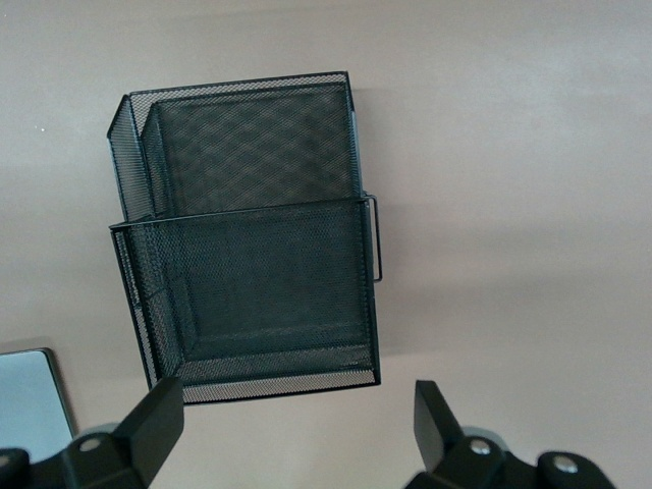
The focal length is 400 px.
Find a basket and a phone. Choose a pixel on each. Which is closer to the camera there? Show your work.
Basket: pixel (207, 147), depth ≈ 50.8 cm
Phone: pixel (35, 415), depth ≈ 57.9 cm
Comparison: 50.8 < 57.9
Answer: basket
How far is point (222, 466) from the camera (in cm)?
61.1
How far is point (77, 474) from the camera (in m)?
0.095
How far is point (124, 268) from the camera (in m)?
0.395
